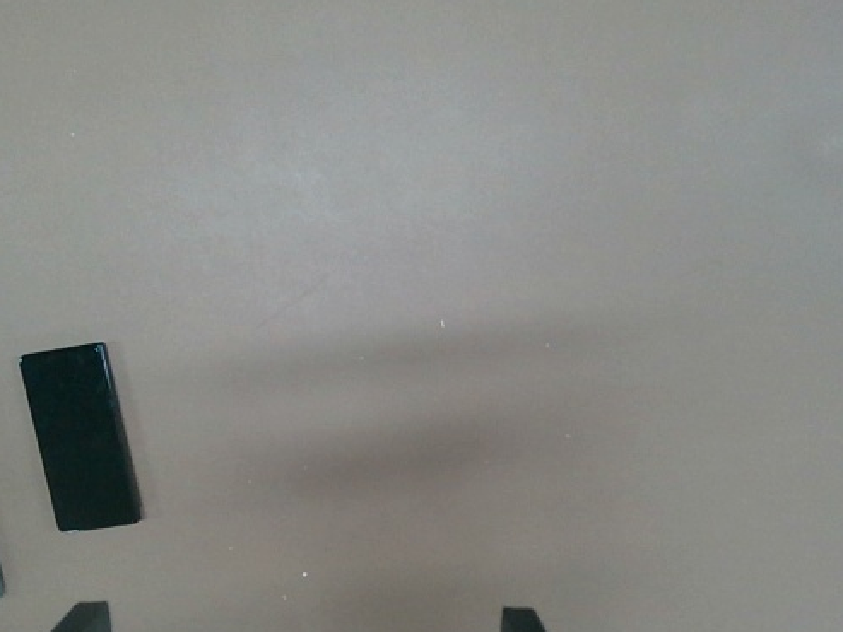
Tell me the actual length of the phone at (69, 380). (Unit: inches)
about 6.2 in
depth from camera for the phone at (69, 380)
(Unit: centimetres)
about 55.0 cm
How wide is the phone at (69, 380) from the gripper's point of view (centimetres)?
about 7.5 cm
